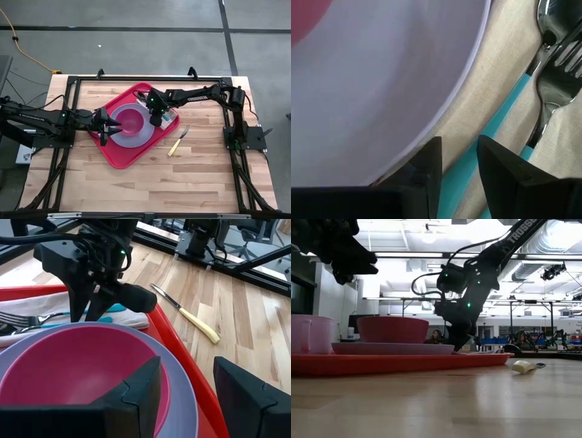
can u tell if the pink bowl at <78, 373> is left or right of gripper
left
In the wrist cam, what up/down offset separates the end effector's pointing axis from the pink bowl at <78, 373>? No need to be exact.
3 inches down
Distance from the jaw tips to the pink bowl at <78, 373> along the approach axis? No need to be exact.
approx. 4 inches
